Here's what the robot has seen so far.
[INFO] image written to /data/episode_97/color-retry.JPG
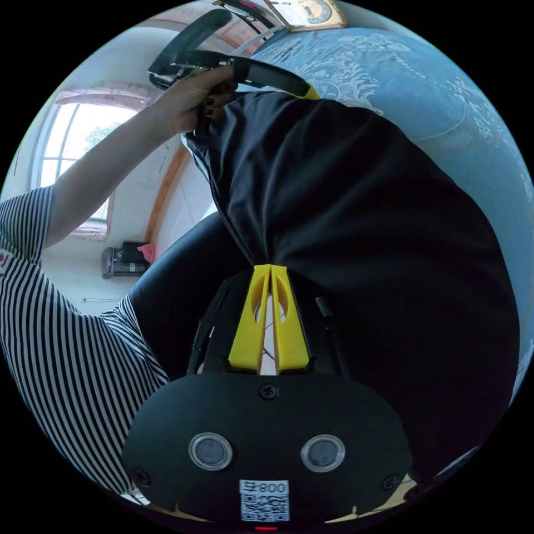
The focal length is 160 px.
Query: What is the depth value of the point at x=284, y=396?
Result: 4.3cm from the camera.
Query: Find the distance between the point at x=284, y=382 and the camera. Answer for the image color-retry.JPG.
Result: It's about 4.6cm away.
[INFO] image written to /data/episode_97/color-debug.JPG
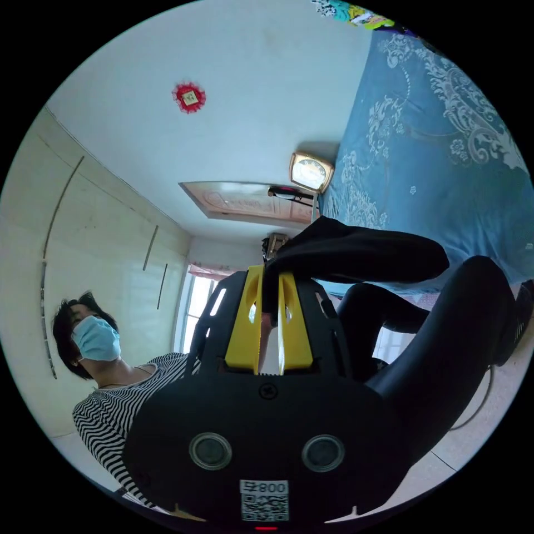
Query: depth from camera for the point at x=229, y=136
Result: 115.0cm.
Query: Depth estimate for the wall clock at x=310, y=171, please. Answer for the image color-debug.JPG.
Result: Close to 139.5cm.
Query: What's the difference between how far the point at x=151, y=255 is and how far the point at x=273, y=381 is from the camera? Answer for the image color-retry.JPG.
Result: 302.3cm behind.
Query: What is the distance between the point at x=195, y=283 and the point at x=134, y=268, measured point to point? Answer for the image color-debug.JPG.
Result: The distance is about 217.2cm.
